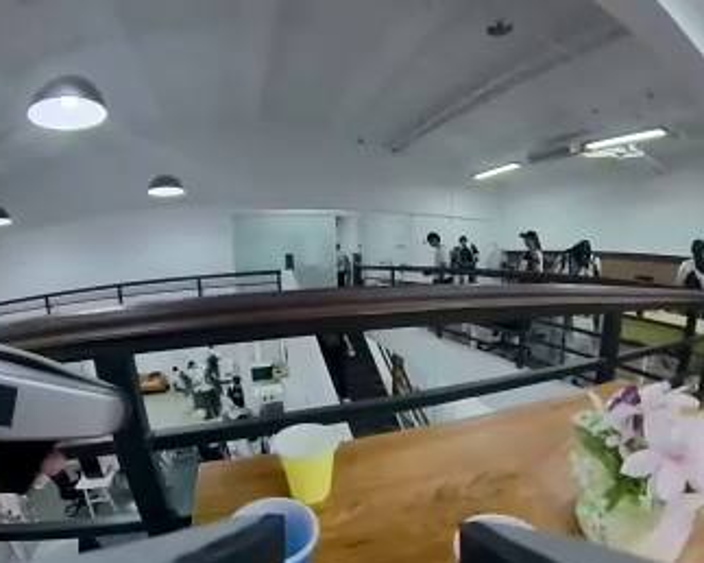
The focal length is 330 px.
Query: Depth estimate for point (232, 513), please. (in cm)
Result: 30.9 cm
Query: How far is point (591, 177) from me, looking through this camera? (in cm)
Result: 489.2 cm
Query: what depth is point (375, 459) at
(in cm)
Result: 42.5 cm
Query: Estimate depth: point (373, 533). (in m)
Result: 0.283 m
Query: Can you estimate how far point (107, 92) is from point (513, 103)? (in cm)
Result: 517.5 cm
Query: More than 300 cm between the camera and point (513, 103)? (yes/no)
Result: yes
